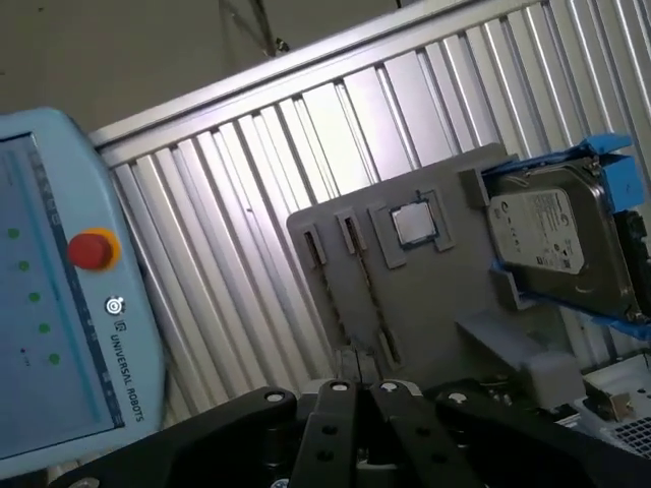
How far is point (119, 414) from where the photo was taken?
34.9cm

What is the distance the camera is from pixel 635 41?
359mm

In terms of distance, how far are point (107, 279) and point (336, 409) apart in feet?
0.985

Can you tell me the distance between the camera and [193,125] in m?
0.356

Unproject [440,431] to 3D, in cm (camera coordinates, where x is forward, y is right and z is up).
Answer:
(8.7, 2.5, -4.0)

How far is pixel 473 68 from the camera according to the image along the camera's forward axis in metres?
0.362

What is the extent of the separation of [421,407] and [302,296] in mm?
276

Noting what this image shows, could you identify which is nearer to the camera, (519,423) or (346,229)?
(519,423)

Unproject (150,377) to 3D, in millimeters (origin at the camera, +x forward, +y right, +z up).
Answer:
(344, -152, -111)

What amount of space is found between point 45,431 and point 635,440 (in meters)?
0.485

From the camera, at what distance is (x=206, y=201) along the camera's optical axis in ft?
1.194

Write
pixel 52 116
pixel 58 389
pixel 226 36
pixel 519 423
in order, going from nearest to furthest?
1. pixel 519 423
2. pixel 52 116
3. pixel 58 389
4. pixel 226 36

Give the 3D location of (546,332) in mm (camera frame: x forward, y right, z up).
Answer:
(378, 209, -80)

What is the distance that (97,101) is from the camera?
111.7 centimetres

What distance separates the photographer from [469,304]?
14.56 inches

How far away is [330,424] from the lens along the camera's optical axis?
0.091m

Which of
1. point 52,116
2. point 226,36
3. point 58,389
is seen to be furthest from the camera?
point 226,36

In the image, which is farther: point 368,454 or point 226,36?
point 226,36

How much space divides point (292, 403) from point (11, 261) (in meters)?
0.345

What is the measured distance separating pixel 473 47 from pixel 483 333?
251 mm

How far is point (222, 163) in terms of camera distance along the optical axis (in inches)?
14.24

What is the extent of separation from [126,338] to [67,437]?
10.7 cm
